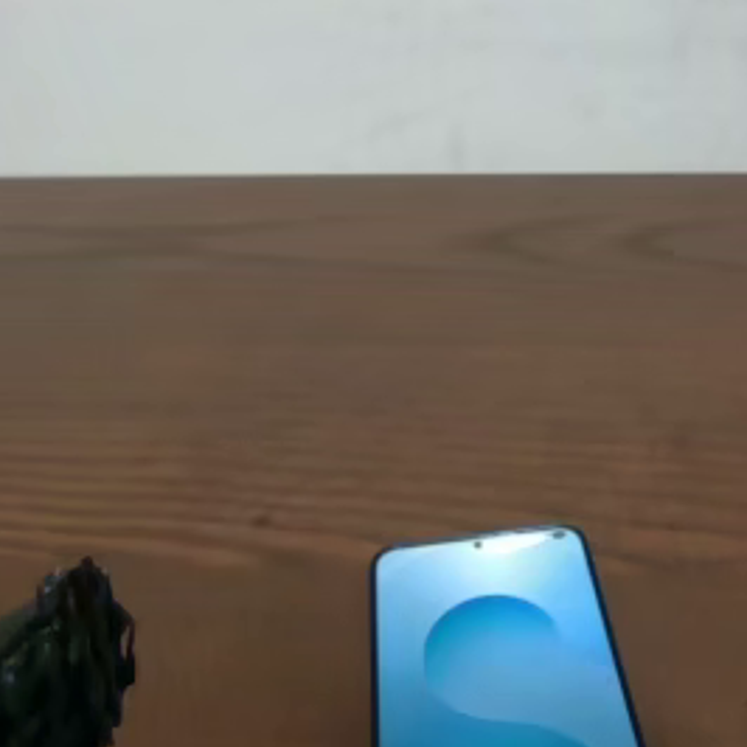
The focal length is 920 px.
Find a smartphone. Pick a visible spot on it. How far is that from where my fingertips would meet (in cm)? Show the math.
Where the fingertips would meet: at (492, 641), depth: about 9.5 cm
Smartphone: at (509, 742), depth: about 25.4 cm
Ahead = object depth - fingertip depth = 25.4 - 9.5 = 15.9 cm
Right of the fingertips: about 0.3 cm
Down from the fingertips: about 8.5 cm
Total distance = sqrt(ahead^2 + right^2 + down^2) = sqrt(15.9^2 + 0.3^2 + 8.5^2) = 18.0 cm
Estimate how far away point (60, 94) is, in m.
0.604
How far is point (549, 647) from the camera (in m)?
0.280
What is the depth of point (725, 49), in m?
0.571
